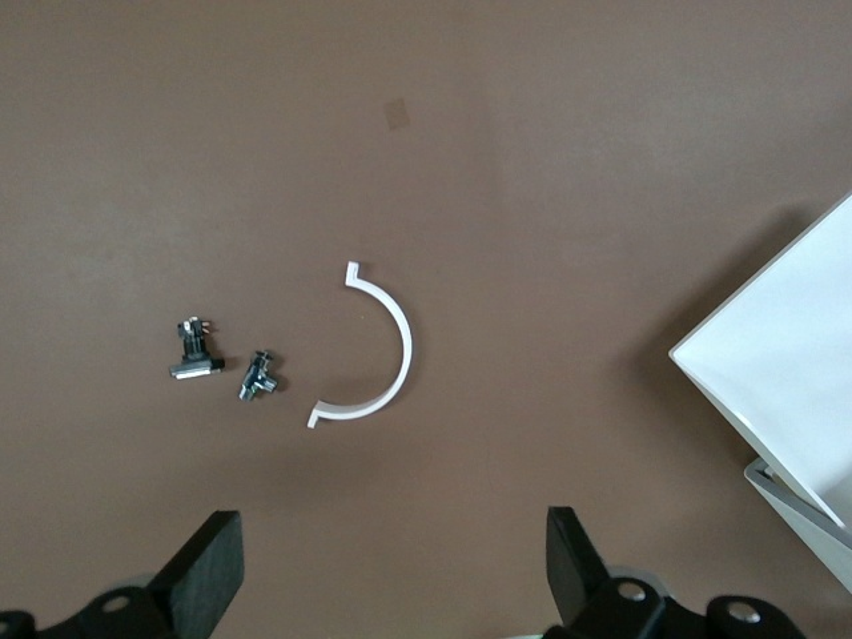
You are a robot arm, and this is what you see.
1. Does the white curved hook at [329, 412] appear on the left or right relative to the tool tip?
left
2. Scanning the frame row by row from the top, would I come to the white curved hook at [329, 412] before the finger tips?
yes
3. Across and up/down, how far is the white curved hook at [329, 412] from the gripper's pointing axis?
left 10.7 cm, down 7.6 cm
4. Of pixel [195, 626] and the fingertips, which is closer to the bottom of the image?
pixel [195, 626]
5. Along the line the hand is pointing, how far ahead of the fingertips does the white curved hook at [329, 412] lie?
42.6 cm
